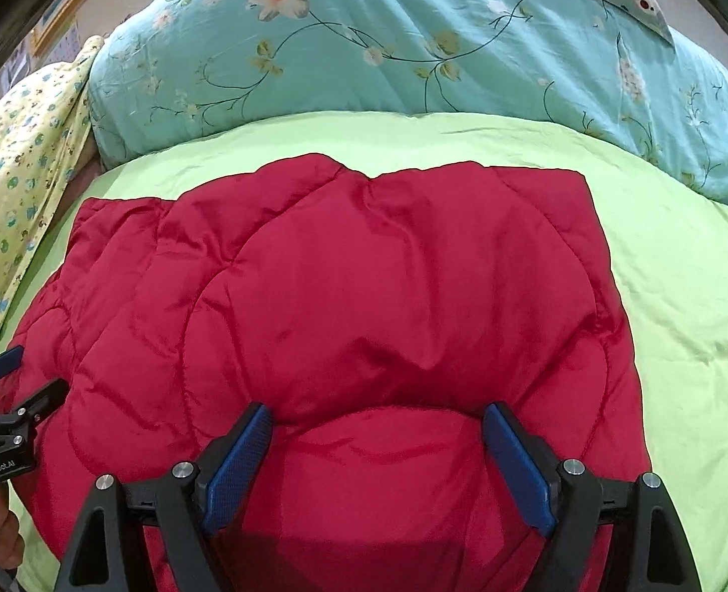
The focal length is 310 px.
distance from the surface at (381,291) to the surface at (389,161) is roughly 27.4 cm
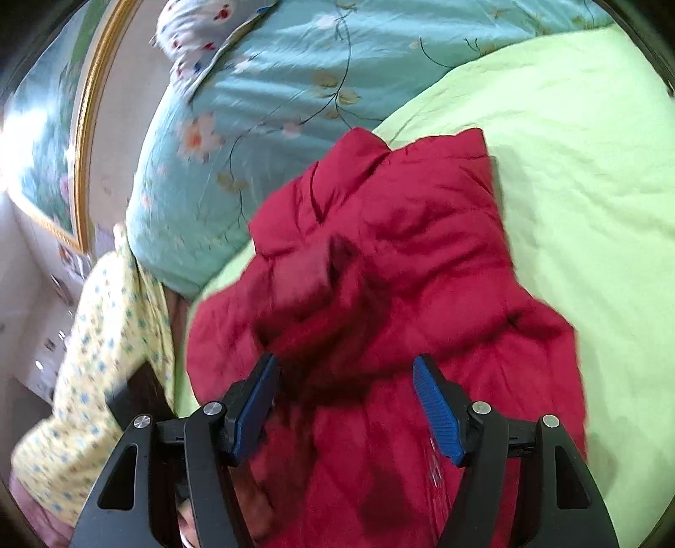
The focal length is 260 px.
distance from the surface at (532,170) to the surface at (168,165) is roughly 58.4 cm
